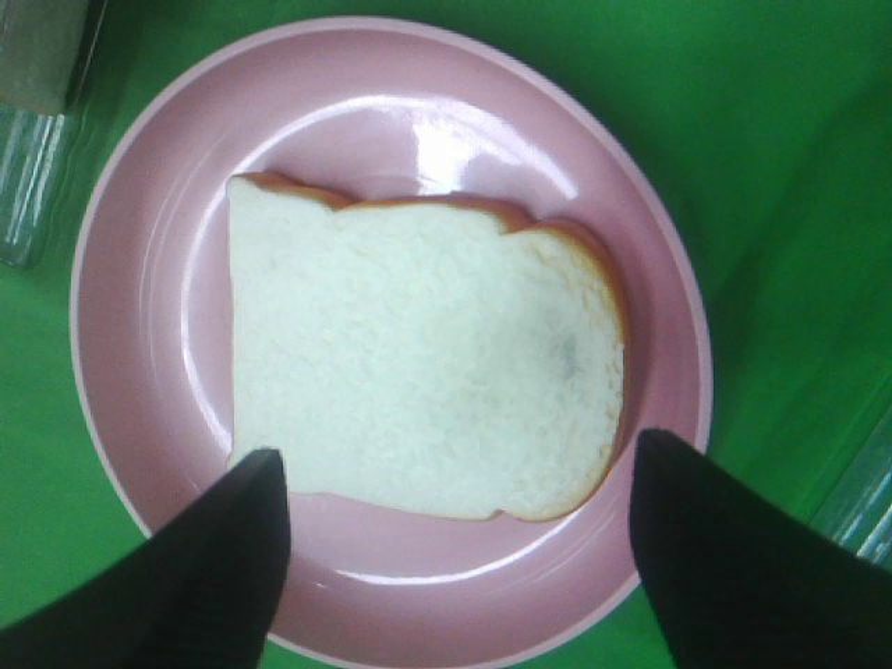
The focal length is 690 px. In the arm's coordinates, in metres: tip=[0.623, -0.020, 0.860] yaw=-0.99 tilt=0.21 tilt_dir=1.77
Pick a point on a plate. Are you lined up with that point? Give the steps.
Plate: at (357, 105)
Going straight down, the gripper lands at: (500, 326)
Offset right in the image: about -0.051 m
Offset up in the image: about 0.063 m
Image right, in the arm's axes = (cos(yaw), sin(yaw)) = (cos(-0.99), sin(-0.99)) = (0.549, -0.836)
Image up, in the arm's axes = (-sin(yaw), cos(yaw)) = (0.836, 0.549)
Move = offset right * image right + offset up * image up = -0.051 * (0.549, -0.836) + 0.063 * (0.836, 0.549) = (0.025, 0.077) m
New position = tip + move = (0.623, -0.020) + (0.025, 0.077) = (0.648, 0.057) m
Length of the move = sqrt(0.025^2 + 0.077^2) = 0.081 m
Lined up (within 0.02 m)? 0.081 >= 0.02, so no
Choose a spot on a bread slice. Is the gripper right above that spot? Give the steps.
Bread slice: at (428, 356)
Going straight down, the gripper lands at: (500, 326)
Offset right in the image: about -0.022 m
Offset up in the image: about -0.010 m
Image right, in the arm's axes = (cos(yaw), sin(yaw)) = (cos(-0.99), sin(-0.99)) = (0.549, -0.836)
Image up, in the arm's axes = (-sin(yaw), cos(yaw)) = (0.836, 0.549)
Move = offset right * image right + offset up * image up = -0.022 * (0.549, -0.836) + (-0.010) * (0.836, 0.549) = (-0.020, 0.013) m
New position = tip + move = (0.623, -0.020) + (-0.020, 0.013) = (0.603, -0.007) m
Length of the move = sqrt((-0.020)^2 + 0.013^2) = 0.024 m
Lined up (within 0.02 m)? 0.024 >= 0.02, so no
